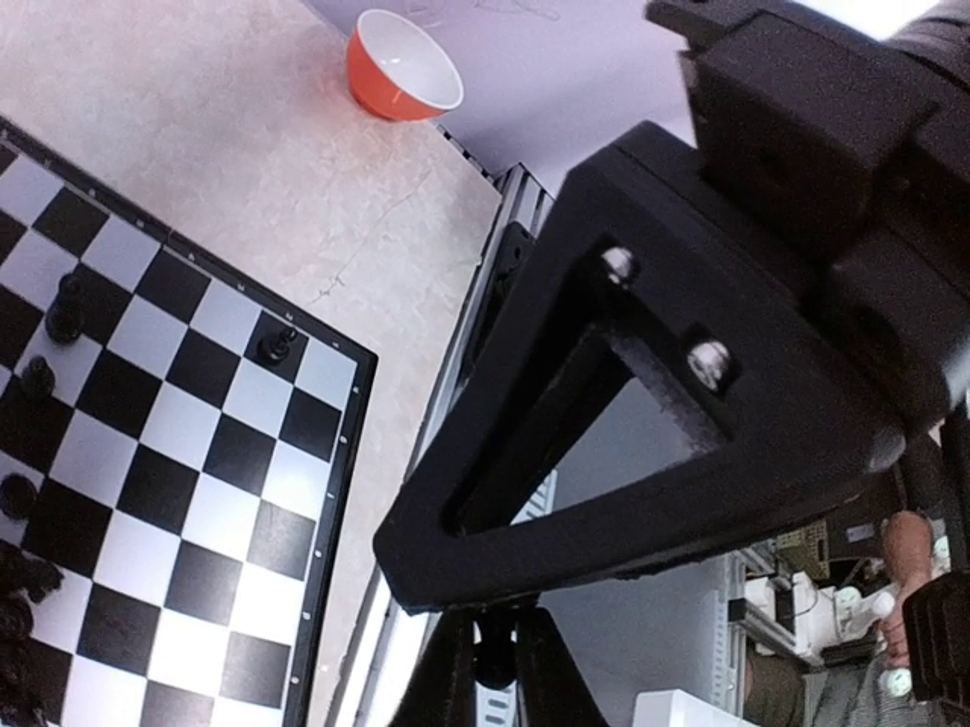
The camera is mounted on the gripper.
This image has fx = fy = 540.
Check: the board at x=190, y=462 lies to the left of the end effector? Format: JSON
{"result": true}
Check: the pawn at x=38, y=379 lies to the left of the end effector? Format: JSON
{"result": true}
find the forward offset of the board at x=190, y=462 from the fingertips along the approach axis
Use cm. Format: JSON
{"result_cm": 10.8}
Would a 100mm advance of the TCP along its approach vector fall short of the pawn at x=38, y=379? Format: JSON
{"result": false}
